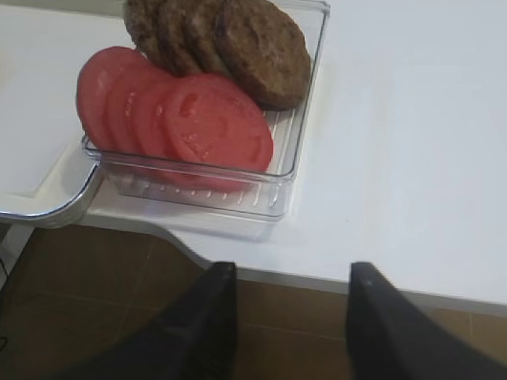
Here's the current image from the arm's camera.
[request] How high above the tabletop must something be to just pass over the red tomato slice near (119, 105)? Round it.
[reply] 6 centimeters.
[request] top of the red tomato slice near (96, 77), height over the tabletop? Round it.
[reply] 7 centimeters.
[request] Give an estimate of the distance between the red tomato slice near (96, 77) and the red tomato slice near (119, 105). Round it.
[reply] 2 centimeters.
